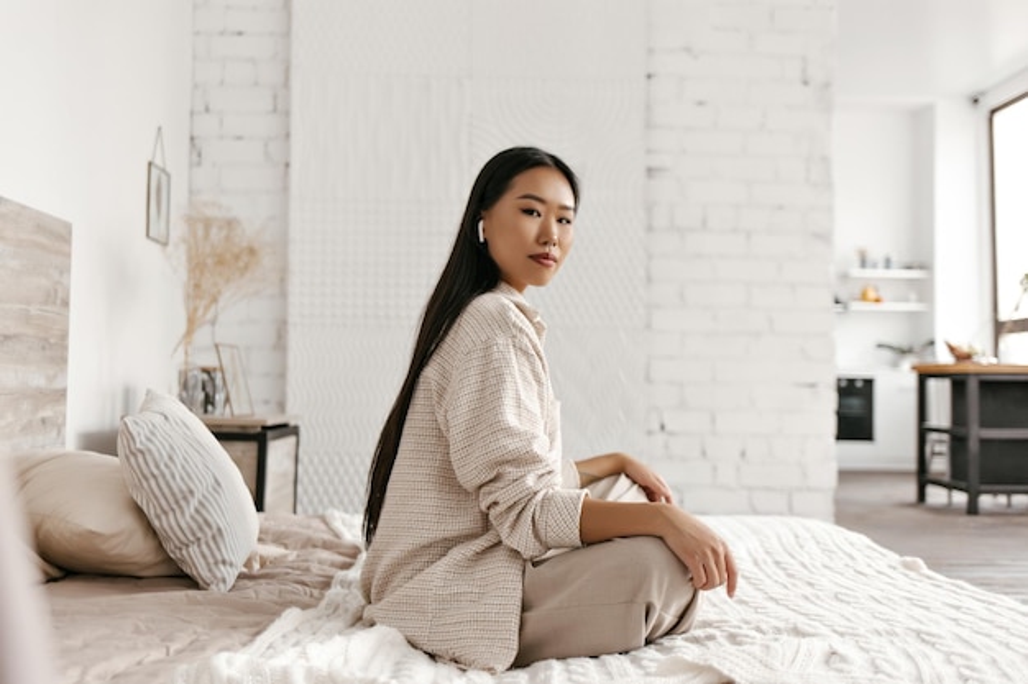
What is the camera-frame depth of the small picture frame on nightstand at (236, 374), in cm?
453.1
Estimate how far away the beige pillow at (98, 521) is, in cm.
201.2
